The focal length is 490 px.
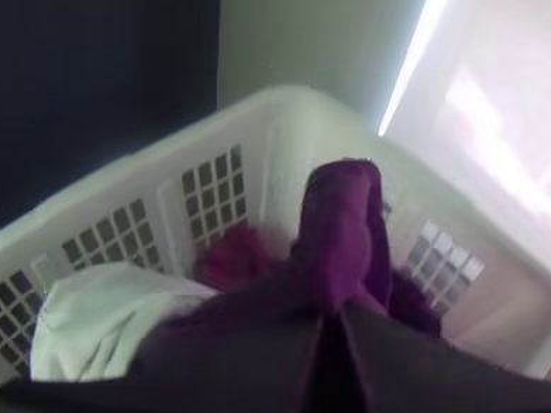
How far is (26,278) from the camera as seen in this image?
436 mm

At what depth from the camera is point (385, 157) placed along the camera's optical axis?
0.504 metres

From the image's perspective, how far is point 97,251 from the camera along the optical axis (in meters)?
0.488

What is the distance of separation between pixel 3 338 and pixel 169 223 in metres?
0.231

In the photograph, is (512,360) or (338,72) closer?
(512,360)

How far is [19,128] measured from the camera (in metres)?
0.999

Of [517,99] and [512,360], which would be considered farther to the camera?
[517,99]

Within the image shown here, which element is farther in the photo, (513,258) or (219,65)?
(219,65)

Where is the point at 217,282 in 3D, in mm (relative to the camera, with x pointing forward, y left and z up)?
(604, 73, -95)

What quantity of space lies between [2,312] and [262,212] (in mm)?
348

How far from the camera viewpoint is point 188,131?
19.74 inches

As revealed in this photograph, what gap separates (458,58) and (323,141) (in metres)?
0.278

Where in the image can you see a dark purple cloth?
[341, 236]

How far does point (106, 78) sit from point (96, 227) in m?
0.713

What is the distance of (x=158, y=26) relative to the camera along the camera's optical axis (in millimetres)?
1059

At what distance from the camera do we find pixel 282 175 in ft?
1.972

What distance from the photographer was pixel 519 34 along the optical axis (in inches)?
21.72

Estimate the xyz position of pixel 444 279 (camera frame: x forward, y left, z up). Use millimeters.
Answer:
(498, -181, -80)
